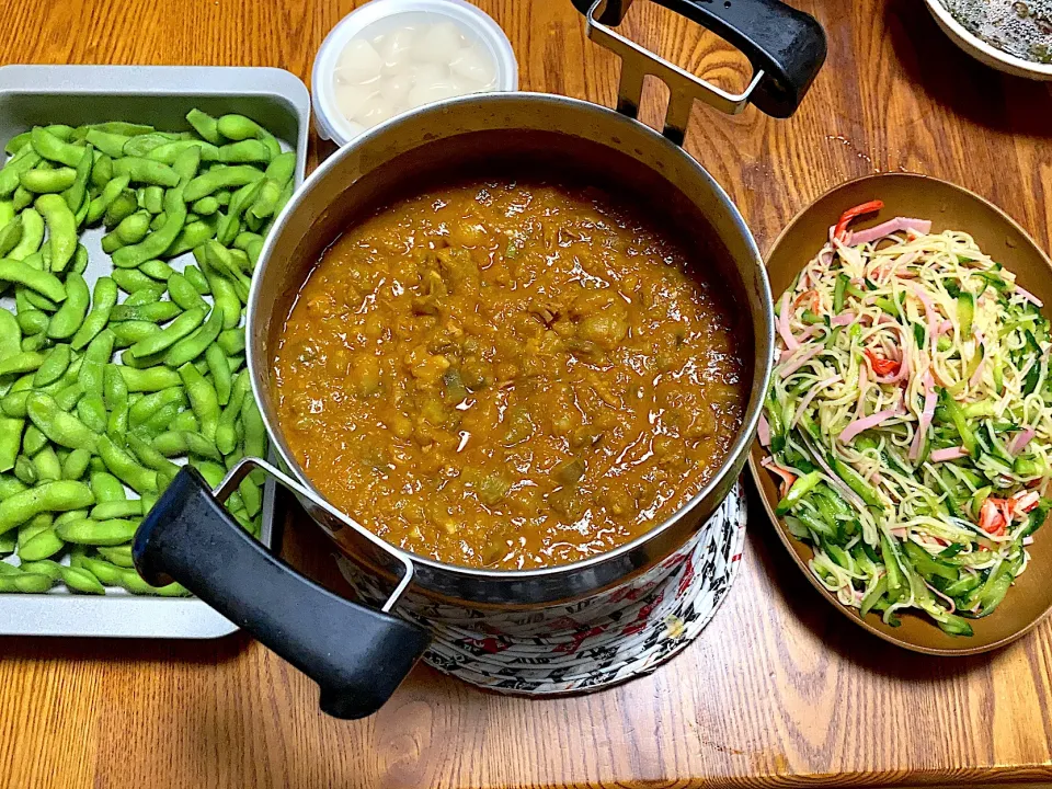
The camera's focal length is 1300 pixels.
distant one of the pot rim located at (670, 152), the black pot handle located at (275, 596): The pot rim
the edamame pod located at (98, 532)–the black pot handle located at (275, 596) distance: 22.7 cm
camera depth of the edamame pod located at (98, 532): 67.7 cm
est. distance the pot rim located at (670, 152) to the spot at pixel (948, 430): 25.6 cm
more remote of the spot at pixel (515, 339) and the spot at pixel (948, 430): The spot at pixel (948, 430)
